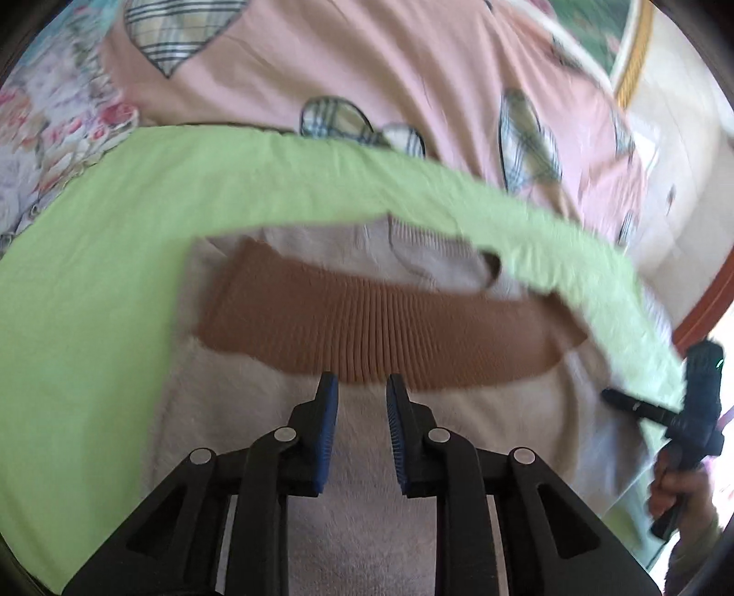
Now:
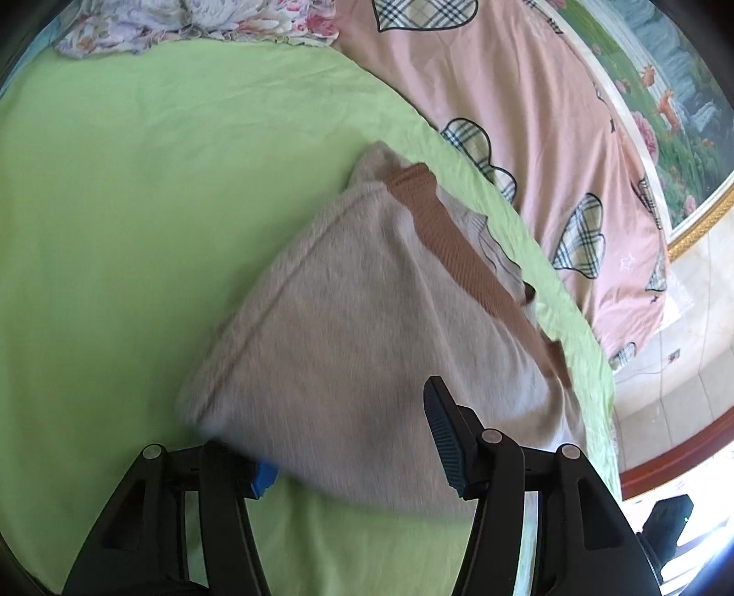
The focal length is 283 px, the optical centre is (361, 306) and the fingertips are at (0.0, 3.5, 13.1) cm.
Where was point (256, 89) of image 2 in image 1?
[62, 281]
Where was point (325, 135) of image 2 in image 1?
[137, 287]
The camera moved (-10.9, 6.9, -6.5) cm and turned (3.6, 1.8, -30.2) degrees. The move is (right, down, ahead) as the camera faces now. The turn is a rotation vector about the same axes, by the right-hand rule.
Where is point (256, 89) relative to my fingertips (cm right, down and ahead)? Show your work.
In image 1: (62, 281)
Lens distortion: too large to triangulate
Estimated depth ~ 19.2 cm
Right of the camera ~ -9.8 cm
Down from the camera ~ -20.2 cm
Offset = (right, down, depth) - fingertips = (-9.8, -20.2, 19.2) - (0.0, 3.5, 13.1) = (-9.8, -23.7, 6.1) cm
Is that point where the fingertips would close? no
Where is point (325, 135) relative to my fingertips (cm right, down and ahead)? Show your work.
In image 1: (137, 287)
Lens distortion: too large to triangulate
Estimated depth ~ 22.0 cm
Right of the camera ~ -3.2 cm
Down from the camera ~ -15.4 cm
Offset = (right, down, depth) - fingertips = (-3.2, -15.4, 22.0) - (0.0, 3.5, 13.1) = (-3.2, -18.9, 8.9) cm
Is that point where the fingertips would close? no
